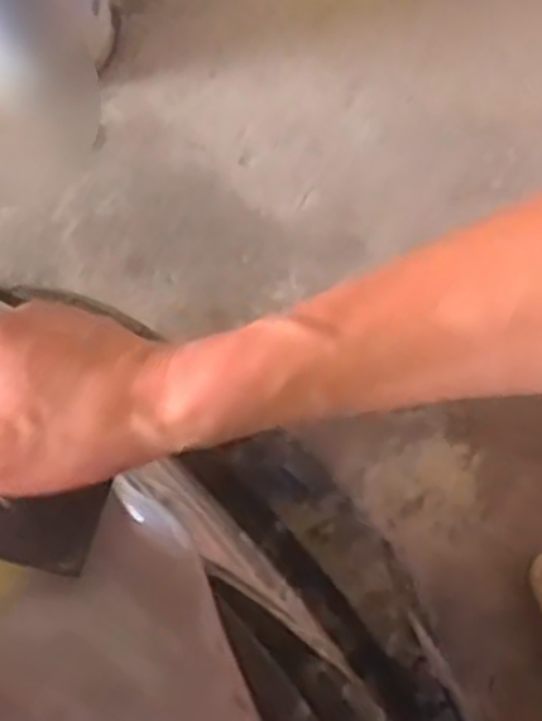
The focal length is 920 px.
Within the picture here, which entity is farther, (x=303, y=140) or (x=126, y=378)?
(x=303, y=140)

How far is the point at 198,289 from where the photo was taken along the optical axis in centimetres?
161.9

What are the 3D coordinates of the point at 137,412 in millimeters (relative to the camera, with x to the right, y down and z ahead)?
(-53, 19, 379)

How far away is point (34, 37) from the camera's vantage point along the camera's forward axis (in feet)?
5.179

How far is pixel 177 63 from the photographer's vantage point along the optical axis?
5.455 ft

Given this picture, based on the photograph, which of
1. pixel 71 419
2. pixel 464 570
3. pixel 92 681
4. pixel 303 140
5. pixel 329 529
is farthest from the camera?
pixel 303 140

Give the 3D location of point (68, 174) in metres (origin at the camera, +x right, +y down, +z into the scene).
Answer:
(-0.353, -0.331, 1.622)

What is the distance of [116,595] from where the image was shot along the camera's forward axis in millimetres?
446

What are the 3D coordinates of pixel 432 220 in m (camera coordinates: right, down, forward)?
(0.280, -0.244, 1.547)

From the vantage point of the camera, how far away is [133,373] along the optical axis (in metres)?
0.382

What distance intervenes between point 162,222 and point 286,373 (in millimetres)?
1297

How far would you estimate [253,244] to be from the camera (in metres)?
1.644

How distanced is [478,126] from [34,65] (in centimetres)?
79.0

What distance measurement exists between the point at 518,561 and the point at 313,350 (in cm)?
115.1

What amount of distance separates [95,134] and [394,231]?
556mm

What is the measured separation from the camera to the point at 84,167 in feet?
5.339

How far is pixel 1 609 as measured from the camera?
17.07 inches

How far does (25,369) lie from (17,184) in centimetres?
131.0

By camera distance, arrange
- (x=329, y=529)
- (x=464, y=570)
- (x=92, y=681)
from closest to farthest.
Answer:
(x=92, y=681) < (x=329, y=529) < (x=464, y=570)

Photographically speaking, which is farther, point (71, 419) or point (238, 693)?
point (238, 693)

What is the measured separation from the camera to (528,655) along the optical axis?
4.561ft

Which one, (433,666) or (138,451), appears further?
(433,666)

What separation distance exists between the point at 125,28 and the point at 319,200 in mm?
494
